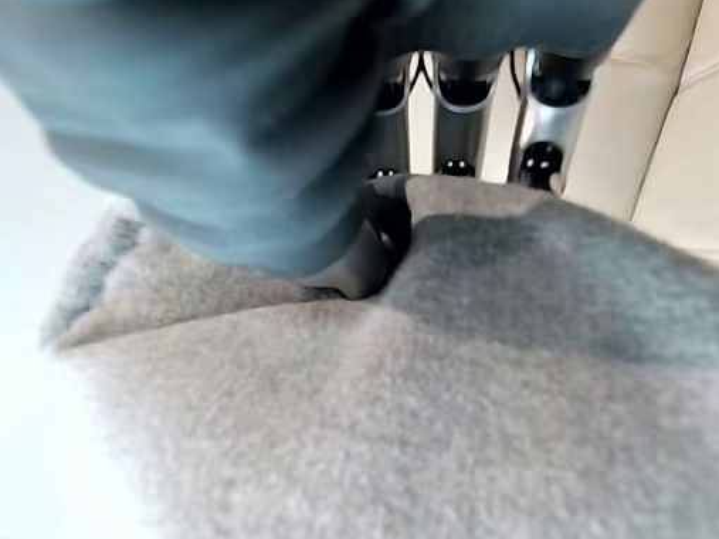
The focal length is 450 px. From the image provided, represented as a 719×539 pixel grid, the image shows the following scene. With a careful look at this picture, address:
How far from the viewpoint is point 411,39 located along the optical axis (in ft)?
0.24

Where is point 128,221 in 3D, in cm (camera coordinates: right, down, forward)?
(-5.1, -1.0, 10.0)

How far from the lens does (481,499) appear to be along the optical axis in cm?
6.8

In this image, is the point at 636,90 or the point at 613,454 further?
the point at 636,90

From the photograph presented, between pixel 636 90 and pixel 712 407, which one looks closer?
pixel 712 407

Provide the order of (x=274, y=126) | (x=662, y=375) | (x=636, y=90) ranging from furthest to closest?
1. (x=636, y=90)
2. (x=662, y=375)
3. (x=274, y=126)

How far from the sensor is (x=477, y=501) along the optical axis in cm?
6.9

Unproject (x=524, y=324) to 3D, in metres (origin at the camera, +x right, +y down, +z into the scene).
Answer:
(0.031, 0.010, 0.084)

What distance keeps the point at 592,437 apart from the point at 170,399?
7.4cm

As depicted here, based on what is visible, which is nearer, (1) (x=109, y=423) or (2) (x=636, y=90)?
(1) (x=109, y=423)

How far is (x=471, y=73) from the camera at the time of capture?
10.9 centimetres

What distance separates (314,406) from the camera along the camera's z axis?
8.0 cm

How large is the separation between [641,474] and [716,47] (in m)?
0.65

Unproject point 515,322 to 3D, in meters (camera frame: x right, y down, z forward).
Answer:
(0.030, 0.010, 0.084)

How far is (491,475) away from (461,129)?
0.329 feet

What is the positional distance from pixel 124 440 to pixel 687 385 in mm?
96

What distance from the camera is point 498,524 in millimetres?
66

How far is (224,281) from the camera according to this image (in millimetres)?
95

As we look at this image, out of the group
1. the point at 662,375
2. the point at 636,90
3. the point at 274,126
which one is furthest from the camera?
the point at 636,90

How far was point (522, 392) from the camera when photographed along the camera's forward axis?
7.7 cm

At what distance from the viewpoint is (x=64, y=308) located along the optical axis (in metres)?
0.10

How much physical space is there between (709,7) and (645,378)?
26.85 inches

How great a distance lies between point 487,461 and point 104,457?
67 millimetres
